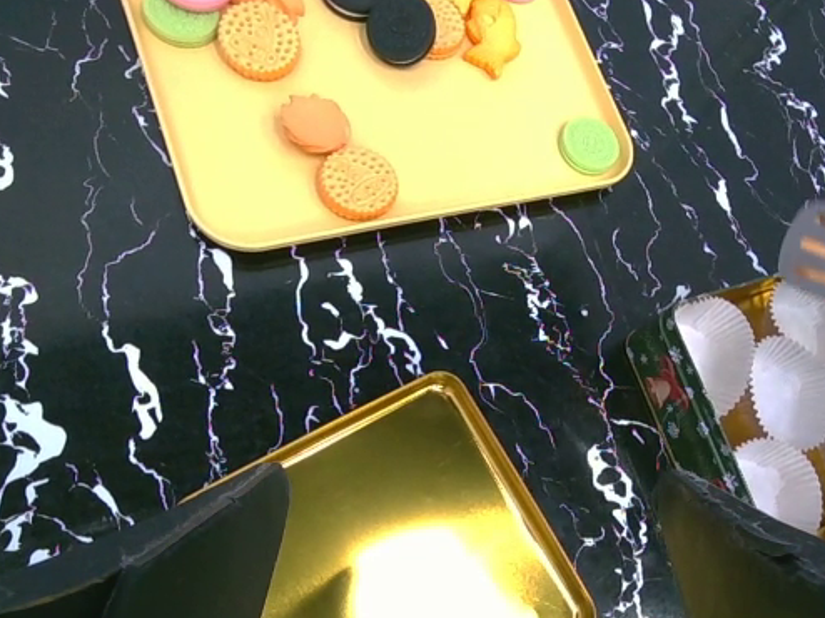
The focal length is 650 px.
Prompt: Which direction, left or right, in the camera's frame, would you tell someone to slide the gripper so it sits level with the orange cookie seen at (x=354, y=179) side to side?
Response: left

Prompt: Reading the image from right to left, which do you come to first, the green cookie seen at (x=187, y=29) or the black cookie seen at (x=399, y=27)?
Response: the black cookie

Prompt: Looking at a see-through print of this image from behind, is the black cookie seen at (x=399, y=27) to the right or left of the green cookie seen at (x=187, y=29)?
Response: left

Prompt: Suppose the orange cookie seen at (x=354, y=179) was the goal and the gripper had been traveling to the left as the camera sees it. Has it stopped short or overshot?
Response: stopped short

